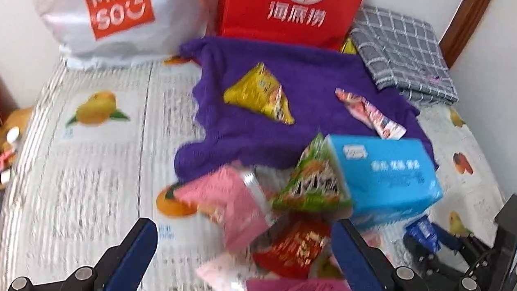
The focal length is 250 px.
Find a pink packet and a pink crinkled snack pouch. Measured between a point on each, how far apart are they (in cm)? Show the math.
Pink packet: pixel (227, 273), depth ≈ 20.6 cm
Pink crinkled snack pouch: pixel (229, 195), depth ≈ 20.4 cm
Difference in the image plane ≈ 7.2 cm
Depth difference = 20.6 − 20.4 = 0.2 cm
Straight-line distance = √(difference in the image plane² + depth difference²) = √(7.2² + 0.2²) = 7.2 cm
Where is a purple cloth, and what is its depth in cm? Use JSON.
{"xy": [309, 75], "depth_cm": 39.8}
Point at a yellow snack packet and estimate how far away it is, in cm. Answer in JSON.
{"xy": [259, 91], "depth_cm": 29.3}
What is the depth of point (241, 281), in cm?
20.4
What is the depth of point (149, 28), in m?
0.293
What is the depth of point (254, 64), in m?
0.383
